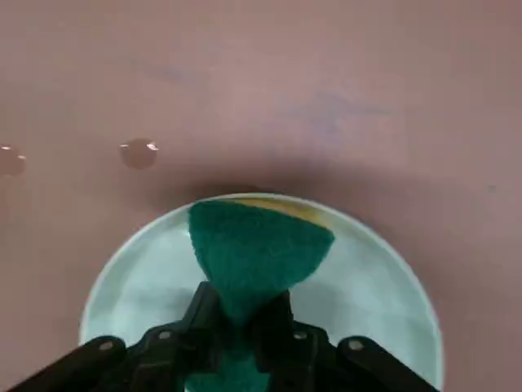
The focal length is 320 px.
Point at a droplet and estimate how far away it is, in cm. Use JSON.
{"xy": [139, 151], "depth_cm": 16.5}
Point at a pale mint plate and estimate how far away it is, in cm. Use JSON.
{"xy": [363, 291], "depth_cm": 16.4}
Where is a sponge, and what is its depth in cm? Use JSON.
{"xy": [254, 251], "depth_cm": 12.9}
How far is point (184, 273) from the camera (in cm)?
17.0
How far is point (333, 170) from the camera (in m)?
0.16
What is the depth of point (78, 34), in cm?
15.7
